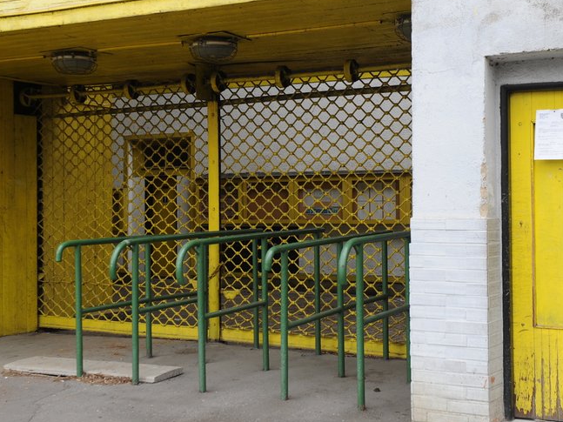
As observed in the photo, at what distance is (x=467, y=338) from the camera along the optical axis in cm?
411

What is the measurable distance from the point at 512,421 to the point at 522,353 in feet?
1.18

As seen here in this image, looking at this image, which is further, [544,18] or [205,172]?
[205,172]

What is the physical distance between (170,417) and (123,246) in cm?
121

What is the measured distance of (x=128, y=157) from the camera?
7.93 metres

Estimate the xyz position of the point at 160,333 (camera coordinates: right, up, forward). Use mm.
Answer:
(-1123, -1138, 7438)

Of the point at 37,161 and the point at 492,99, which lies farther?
the point at 37,161

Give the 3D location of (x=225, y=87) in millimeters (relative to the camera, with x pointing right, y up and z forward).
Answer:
(-497, 1102, 7118)

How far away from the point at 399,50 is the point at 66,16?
2.60 meters

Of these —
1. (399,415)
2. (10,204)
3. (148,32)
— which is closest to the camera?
(399,415)

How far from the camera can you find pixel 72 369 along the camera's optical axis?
5984 mm

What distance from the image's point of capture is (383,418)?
473 cm

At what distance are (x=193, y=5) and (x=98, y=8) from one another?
73cm

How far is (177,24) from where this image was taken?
541cm

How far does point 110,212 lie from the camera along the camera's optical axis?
26.3ft

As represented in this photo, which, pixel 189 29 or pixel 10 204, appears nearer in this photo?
pixel 189 29

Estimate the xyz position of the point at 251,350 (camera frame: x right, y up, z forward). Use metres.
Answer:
(-0.26, -1.18, 6.81)

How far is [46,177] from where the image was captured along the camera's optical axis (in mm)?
8083

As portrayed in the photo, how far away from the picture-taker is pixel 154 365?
6.20 metres

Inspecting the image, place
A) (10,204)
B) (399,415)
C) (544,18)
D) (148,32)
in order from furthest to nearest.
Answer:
(10,204), (148,32), (399,415), (544,18)

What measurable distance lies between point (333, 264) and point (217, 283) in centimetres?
124

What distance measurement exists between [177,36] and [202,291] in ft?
6.10

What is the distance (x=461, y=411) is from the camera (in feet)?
13.5
